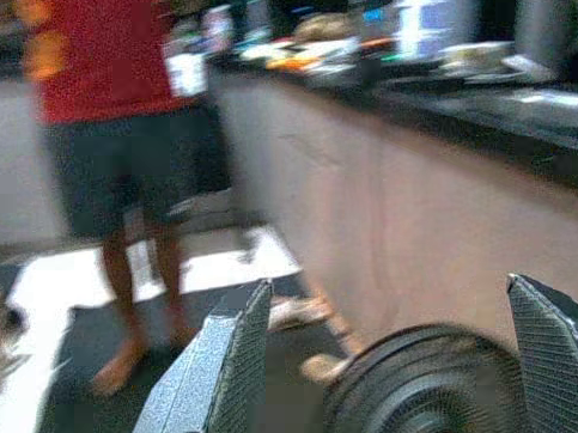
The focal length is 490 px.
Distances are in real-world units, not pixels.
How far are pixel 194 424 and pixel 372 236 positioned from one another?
108.1 cm

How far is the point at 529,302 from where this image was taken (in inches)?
3.80

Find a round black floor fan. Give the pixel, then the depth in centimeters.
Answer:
(425, 425), 56.6 centimeters

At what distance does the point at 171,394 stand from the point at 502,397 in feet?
2.047

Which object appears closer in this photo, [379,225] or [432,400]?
[432,400]

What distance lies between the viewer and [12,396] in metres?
1.213

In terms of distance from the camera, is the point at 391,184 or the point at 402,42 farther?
the point at 402,42

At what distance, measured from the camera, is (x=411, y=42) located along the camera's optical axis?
1.309 m

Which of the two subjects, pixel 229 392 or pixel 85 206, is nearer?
pixel 229 392

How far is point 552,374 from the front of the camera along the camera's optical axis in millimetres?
83

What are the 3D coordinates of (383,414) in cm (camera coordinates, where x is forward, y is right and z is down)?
(55.3, 11.0, 23.1)

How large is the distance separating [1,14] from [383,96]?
0.756 meters

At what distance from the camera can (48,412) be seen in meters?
1.165

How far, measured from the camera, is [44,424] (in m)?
1.136

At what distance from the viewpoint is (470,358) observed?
0.587 metres

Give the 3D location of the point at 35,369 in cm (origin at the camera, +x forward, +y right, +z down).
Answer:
(129.8, -65.1, 39.5)

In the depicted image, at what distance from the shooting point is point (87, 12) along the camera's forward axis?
3.279ft
